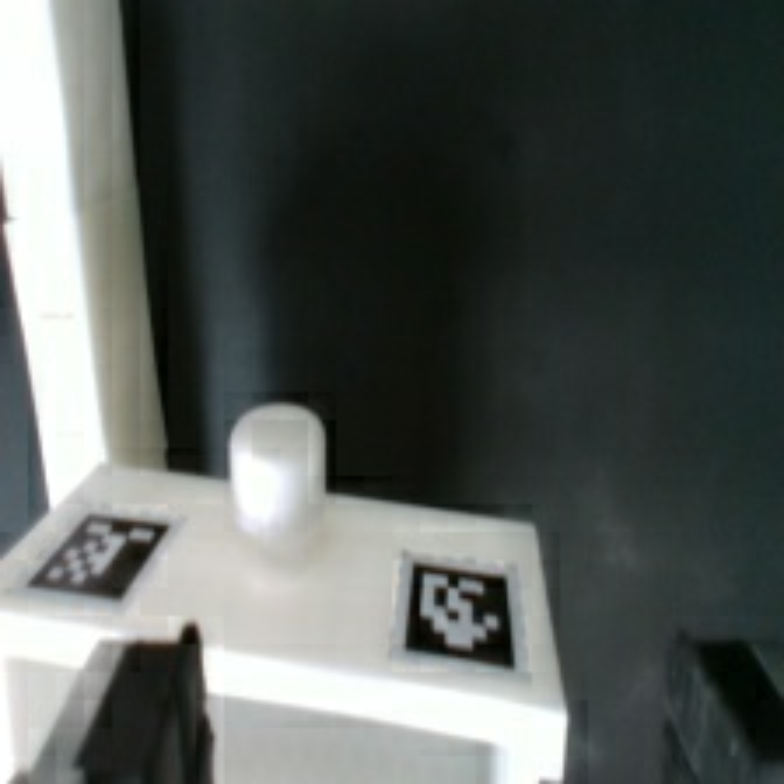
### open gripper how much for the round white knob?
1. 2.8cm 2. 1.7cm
2.

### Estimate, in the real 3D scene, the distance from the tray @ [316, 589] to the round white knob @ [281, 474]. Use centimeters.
1.7cm

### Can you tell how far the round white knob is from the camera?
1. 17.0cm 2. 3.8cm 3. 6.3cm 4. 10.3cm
4.

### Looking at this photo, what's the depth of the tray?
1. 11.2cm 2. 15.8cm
1.

